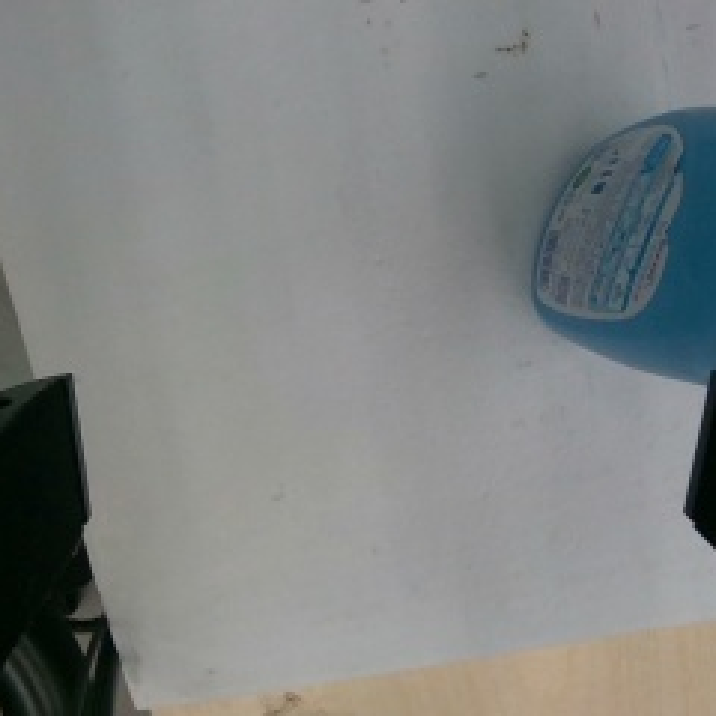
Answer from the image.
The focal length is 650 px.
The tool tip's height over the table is 18.3 centimetres.
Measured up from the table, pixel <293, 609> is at 0.0 centimetres.
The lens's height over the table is 29.3 centimetres.
